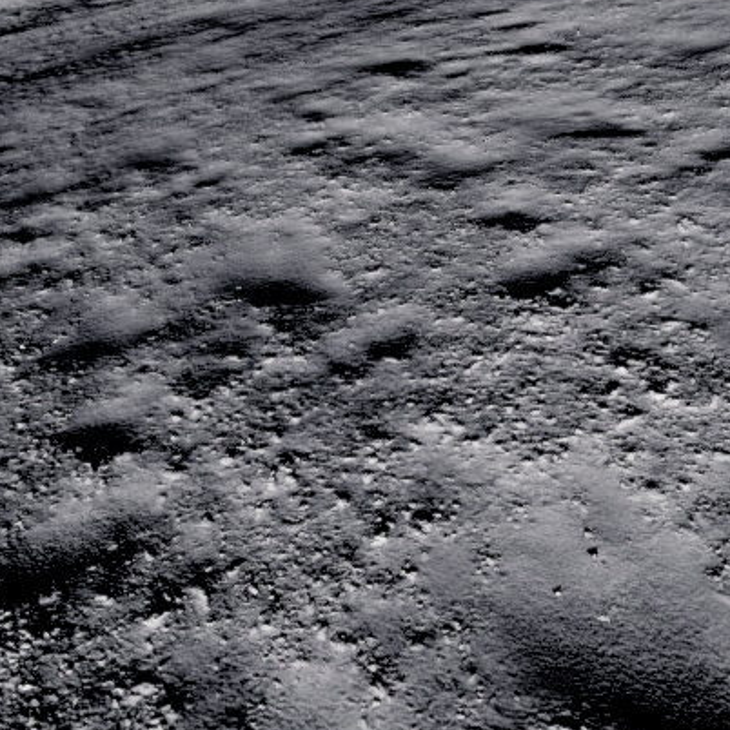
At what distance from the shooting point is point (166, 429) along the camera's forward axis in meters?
4.37

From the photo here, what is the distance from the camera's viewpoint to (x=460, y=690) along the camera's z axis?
292 cm

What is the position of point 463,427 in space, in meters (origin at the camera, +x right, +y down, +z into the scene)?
(0.67, 0.41, 3.96)

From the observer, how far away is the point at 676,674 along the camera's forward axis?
111 inches

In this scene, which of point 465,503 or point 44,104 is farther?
point 44,104

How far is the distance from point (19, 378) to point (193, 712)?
11.1 feet

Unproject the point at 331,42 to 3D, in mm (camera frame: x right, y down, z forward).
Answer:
(-647, -6265, 10798)

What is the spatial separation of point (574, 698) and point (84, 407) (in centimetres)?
391

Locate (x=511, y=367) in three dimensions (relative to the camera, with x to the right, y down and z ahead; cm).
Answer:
(107, 0, 425)

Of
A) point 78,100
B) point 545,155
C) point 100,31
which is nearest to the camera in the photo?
point 545,155

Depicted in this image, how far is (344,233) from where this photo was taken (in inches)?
233

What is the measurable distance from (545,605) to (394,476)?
3.72 feet

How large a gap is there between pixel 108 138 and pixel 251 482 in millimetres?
7718

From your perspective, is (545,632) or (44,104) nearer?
(545,632)

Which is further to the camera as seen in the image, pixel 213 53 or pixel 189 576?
pixel 213 53

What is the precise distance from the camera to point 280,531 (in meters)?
3.64

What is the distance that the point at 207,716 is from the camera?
3005 millimetres

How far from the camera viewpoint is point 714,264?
184 inches

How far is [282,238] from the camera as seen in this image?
19.8 feet

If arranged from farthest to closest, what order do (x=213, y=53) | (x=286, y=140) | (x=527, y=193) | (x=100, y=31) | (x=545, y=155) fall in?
(x=100, y=31) > (x=213, y=53) > (x=286, y=140) > (x=545, y=155) > (x=527, y=193)

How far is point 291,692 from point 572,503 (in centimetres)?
184

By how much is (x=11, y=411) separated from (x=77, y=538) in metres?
1.61

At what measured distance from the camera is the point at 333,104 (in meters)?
8.47
